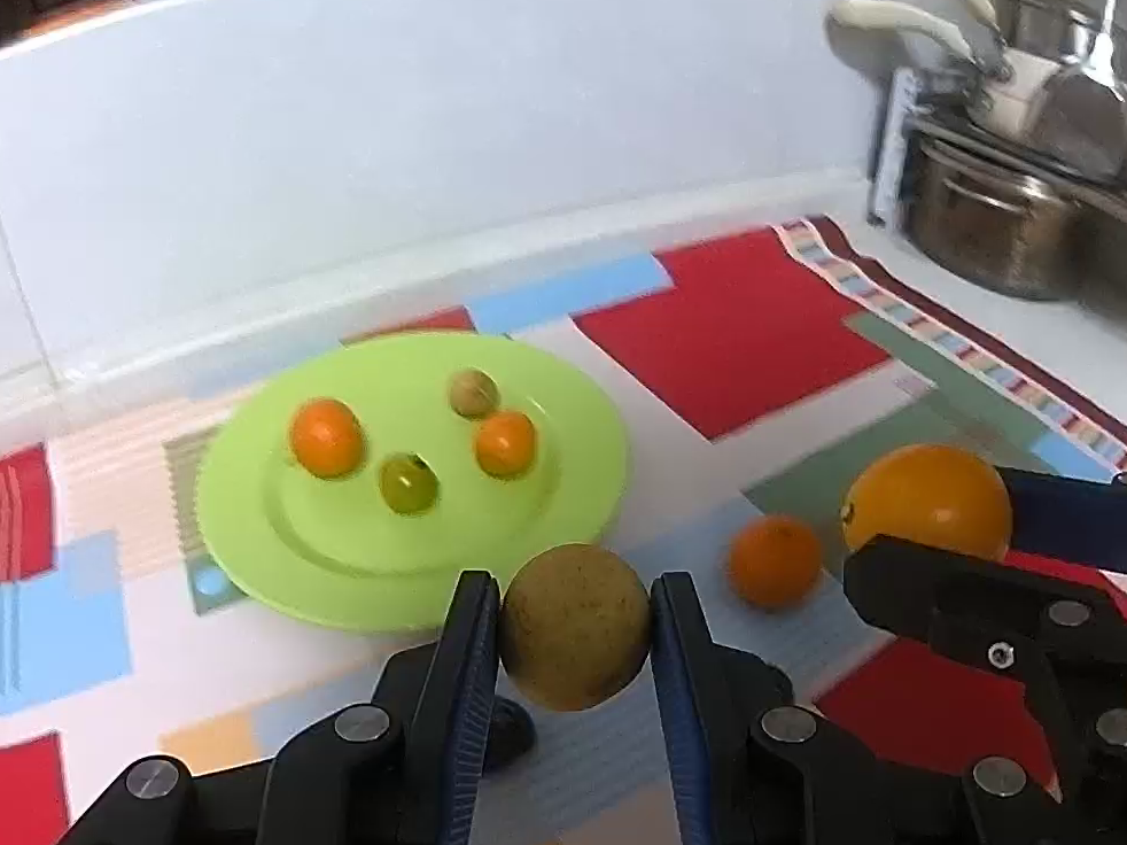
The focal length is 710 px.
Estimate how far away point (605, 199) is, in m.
0.504
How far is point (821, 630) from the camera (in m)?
0.280
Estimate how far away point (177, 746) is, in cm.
22.5
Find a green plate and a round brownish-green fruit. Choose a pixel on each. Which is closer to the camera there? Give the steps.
Green plate: at (317, 548), depth ≈ 30.6 cm
Round brownish-green fruit: at (578, 615), depth ≈ 11.0 cm
Comparison: 11.0 < 30.6
Answer: round brownish-green fruit
